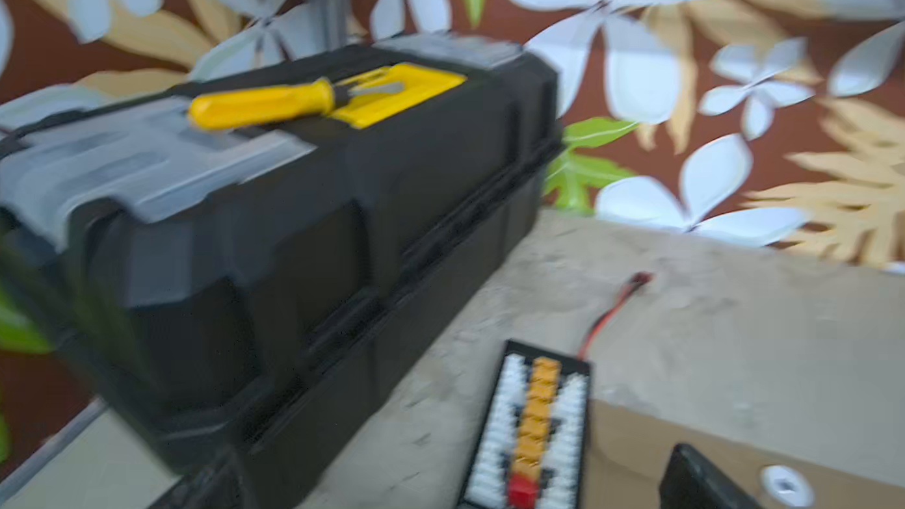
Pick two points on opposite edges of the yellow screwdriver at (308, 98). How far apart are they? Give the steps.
Real size ≈ 13.2 cm
Edges: (189, 115), (404, 86)
Size in pixels = √((404 − 189)² + (115 − 86)²) = 217 px
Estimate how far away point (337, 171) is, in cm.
21.6
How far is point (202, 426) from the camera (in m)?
0.173
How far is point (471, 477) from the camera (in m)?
0.255
